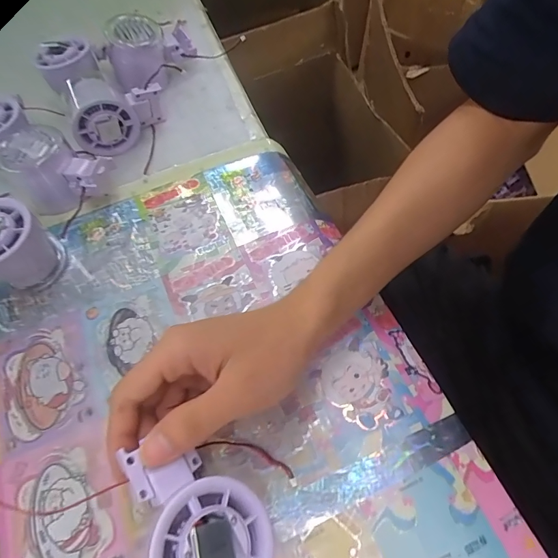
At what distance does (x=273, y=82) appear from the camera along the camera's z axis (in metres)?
0.751

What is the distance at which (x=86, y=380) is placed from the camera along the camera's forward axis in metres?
0.284

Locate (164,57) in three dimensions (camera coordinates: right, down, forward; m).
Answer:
(-0.120, -0.230, 0.415)

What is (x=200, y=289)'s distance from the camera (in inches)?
12.41

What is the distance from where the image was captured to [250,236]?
0.337 meters

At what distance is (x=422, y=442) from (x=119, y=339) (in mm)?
224

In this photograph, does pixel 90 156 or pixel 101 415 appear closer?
pixel 101 415

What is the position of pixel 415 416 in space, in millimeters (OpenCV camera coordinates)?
(90, 91, 263)

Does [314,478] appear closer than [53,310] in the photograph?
Yes

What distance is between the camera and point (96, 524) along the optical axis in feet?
0.790

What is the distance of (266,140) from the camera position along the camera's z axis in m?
0.396

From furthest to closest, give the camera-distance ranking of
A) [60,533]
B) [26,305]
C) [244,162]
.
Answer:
[244,162], [26,305], [60,533]

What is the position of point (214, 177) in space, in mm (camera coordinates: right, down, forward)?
(-60, -94, 370)

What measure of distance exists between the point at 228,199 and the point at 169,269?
0.083 meters

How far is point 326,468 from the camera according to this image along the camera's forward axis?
0.248 m

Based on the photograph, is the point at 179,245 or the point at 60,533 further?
the point at 179,245

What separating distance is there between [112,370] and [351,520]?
0.187 m

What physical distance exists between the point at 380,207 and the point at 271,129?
1.988 feet

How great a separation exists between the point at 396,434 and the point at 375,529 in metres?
0.055

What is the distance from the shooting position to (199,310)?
12.09 inches

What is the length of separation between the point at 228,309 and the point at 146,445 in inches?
4.88

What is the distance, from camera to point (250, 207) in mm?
351

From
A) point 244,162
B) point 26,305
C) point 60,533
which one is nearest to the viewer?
point 60,533
